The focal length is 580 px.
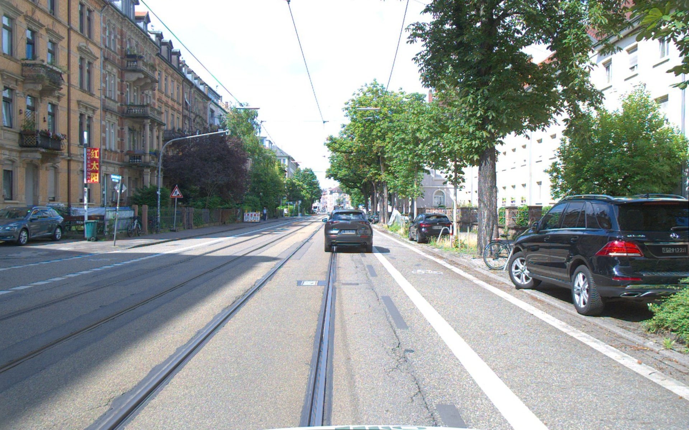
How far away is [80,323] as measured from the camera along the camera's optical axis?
25.3ft

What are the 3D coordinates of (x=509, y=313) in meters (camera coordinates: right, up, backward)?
(2.40, -1.47, -8.73)

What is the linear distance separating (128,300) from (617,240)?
7752mm

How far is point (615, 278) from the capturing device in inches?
323

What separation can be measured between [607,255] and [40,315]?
8.13 m

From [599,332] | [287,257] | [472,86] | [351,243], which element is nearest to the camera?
[599,332]

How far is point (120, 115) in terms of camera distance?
45.4 m

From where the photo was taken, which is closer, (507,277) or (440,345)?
(440,345)

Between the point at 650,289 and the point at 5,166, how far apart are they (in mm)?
31232

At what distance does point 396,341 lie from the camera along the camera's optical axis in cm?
675

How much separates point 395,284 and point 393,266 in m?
3.86

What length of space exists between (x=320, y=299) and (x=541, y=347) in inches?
163

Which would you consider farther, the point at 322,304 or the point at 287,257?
the point at 287,257

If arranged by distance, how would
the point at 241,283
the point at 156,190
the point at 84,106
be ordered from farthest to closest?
the point at 156,190 → the point at 84,106 → the point at 241,283

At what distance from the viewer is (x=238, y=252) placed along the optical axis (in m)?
20.5

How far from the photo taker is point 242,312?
8463 millimetres

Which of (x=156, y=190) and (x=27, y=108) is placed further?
(x=156, y=190)

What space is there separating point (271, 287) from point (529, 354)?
6050 millimetres

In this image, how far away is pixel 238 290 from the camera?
427 inches

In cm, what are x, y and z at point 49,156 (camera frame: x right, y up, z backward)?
(-1742, 307, -3357)

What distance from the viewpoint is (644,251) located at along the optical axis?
809 cm

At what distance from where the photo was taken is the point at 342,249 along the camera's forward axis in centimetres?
2210

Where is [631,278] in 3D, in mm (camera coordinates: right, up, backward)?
(3878, -888, -7983)
